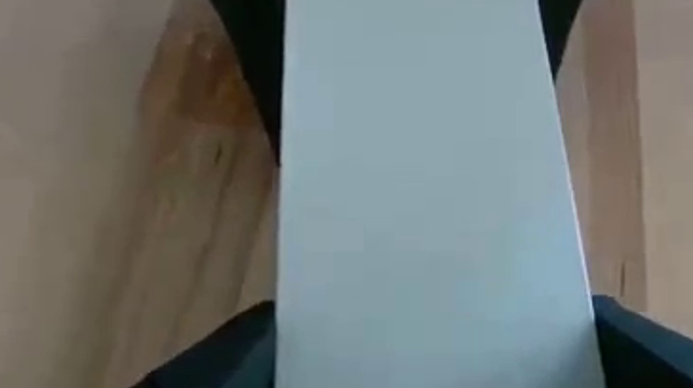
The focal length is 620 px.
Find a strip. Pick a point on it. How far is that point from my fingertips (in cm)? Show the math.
Where the fingertips would meet: pixel (450, 333), depth: about 10.9 cm
Strip: pixel (423, 212), depth: about 10.3 cm
Forward = object depth - fingertip depth = 10.3 - 10.9 = -0.6 cm
Right of the fingertips: about -0.5 cm
Down from the fingertips: about -2.1 cm
Straight-line distance = sqrt(forward^2 + right^2 + down^2) = sqrt((-0.6)^2 + (-0.5)^2 + (-2.1)^2) = 2.2 cm
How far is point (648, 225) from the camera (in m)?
0.151
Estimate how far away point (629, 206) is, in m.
0.152
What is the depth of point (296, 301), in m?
0.095
